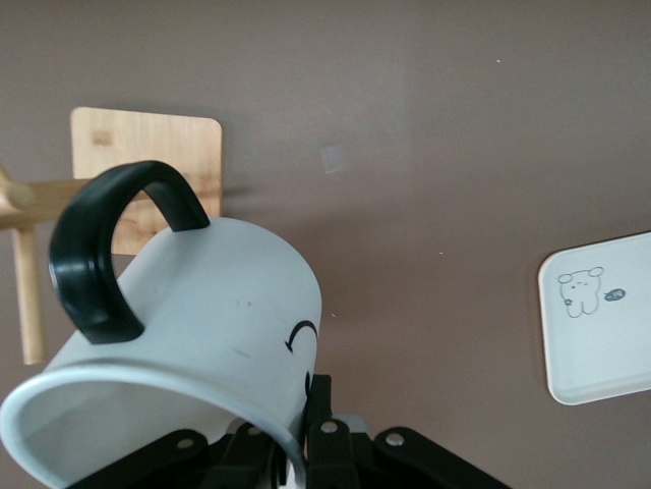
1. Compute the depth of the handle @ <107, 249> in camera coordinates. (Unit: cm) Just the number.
9.5
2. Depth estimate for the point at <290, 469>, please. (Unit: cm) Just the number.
12.3
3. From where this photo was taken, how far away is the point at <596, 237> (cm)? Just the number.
49.0
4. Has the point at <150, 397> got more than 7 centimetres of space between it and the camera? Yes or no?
yes
